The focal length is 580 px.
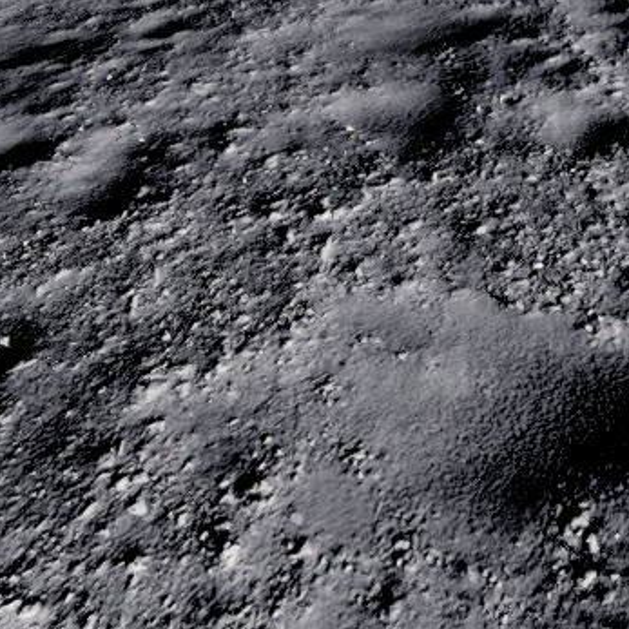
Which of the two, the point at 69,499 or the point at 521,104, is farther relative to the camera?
the point at 521,104

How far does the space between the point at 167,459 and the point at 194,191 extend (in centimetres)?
198

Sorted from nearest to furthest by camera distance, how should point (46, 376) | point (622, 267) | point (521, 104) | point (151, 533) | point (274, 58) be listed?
1. point (151, 533)
2. point (46, 376)
3. point (622, 267)
4. point (521, 104)
5. point (274, 58)

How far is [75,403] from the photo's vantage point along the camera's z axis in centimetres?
259

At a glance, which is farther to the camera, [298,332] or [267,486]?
[298,332]

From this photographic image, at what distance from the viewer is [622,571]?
2.03 meters

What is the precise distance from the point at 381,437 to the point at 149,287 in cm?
153

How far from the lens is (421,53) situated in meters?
5.06

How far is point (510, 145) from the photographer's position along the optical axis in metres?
3.97

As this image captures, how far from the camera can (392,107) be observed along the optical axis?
174 inches

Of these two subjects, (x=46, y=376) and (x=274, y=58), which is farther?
(x=274, y=58)

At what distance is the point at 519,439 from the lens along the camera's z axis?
2397 millimetres

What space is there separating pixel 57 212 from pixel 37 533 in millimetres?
2196

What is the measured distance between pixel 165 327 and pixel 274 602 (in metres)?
1.47

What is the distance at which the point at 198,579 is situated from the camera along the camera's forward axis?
80.2 inches

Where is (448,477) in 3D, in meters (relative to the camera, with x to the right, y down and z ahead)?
(0.52, 0.65, 2.29)

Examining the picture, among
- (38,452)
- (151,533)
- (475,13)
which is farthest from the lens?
(475,13)

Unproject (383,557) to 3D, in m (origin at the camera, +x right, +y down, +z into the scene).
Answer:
(0.24, 0.89, 2.08)

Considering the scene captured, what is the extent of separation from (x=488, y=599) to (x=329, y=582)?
1.79 ft

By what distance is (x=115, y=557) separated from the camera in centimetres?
210

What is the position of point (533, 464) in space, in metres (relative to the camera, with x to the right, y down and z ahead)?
(0.86, 0.60, 2.32)

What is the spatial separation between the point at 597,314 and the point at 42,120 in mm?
4205

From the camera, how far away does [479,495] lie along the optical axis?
7.33ft
